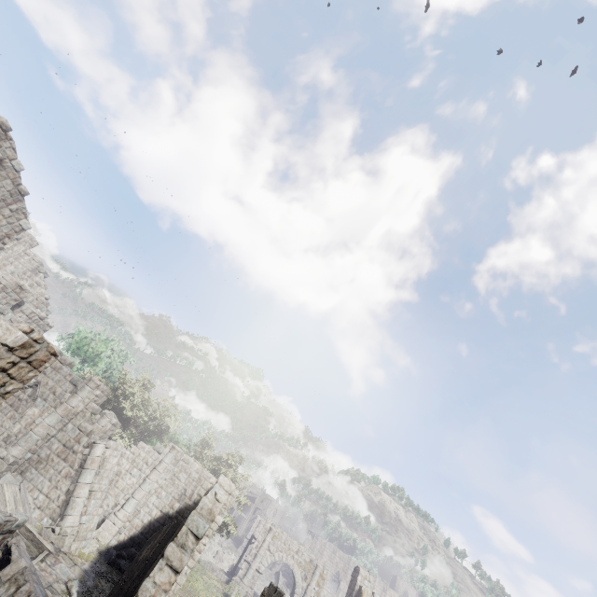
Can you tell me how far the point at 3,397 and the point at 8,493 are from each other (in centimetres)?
1138

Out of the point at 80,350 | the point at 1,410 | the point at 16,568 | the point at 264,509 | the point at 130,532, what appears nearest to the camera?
the point at 16,568

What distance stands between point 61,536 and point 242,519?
209 ft

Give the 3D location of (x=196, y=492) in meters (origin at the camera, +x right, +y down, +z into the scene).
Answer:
(-6.92, 13.17, 20.22)

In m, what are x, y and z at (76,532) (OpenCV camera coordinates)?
(-10.56, 11.14, 14.23)

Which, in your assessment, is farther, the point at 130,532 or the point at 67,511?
the point at 130,532

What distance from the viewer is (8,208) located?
701 inches

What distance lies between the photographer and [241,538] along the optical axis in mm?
60750

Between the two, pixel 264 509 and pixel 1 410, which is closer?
pixel 1 410

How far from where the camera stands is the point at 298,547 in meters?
30.7

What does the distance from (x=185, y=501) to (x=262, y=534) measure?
53.3 feet

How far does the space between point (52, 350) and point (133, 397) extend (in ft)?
74.7

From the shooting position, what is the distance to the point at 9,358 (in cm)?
529

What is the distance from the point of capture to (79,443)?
1641 cm

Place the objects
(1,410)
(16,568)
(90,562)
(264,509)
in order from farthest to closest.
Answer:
(264,509)
(1,410)
(90,562)
(16,568)

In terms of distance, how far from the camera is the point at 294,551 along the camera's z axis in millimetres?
30484

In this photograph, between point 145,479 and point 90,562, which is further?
point 145,479

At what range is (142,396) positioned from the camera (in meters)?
28.1

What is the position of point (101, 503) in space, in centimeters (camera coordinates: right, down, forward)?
(-1038, 1077, 1570)

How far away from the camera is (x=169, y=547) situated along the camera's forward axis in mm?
9320

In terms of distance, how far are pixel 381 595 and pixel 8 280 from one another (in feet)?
232

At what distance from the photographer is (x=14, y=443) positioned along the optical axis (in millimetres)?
15648

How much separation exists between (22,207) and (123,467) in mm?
17928
